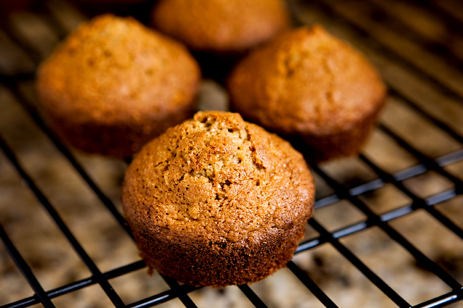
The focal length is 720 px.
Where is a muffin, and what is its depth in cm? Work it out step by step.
Location: (217, 201)
Endpoints: (123, 203), (312, 198)
Size in pixels = √((312 - 123)² + (203 - 198)²) = 189 px
Physical size ≈ 7.0 cm
Depth = focal length · physical size / size in pixels = 720 · 7.0 / 189 = 26.7 cm
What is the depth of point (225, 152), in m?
0.259
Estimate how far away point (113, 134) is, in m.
0.332
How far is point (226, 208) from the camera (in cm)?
25.9
